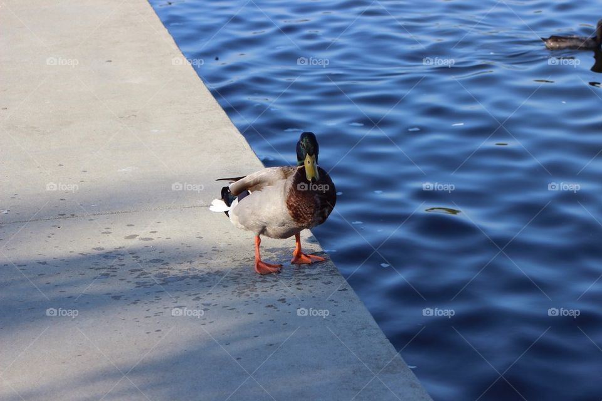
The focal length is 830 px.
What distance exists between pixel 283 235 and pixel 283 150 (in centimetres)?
305

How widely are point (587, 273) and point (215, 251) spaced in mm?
2583

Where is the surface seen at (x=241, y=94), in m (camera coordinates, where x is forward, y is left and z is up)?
(9.24, 0.67, 1.18)

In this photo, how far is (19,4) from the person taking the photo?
9.45 meters

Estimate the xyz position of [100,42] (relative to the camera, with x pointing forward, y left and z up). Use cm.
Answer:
(819, 197, 156)

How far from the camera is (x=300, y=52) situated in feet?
34.9

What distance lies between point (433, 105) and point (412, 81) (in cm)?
86

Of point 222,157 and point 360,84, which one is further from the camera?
point 360,84

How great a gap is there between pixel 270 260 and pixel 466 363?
1268mm

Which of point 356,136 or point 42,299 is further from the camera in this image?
point 356,136

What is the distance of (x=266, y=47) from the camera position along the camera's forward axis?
10.9 m

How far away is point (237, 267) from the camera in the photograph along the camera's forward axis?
4.71 metres

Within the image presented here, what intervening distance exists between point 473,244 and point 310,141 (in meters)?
2.07

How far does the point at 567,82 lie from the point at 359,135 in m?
3.05

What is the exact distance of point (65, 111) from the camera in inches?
263

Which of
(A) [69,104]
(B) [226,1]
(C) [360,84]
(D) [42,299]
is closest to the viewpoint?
(D) [42,299]

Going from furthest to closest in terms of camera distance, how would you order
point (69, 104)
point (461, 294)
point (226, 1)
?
point (226, 1), point (69, 104), point (461, 294)

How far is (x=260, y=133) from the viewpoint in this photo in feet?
27.0

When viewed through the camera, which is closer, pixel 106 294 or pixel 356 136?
pixel 106 294

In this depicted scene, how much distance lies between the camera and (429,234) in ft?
20.7

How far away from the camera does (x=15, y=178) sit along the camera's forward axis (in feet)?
18.3

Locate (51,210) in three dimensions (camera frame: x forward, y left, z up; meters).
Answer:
(5.20, 1.56, -0.06)

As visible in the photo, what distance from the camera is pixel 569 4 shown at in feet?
43.5
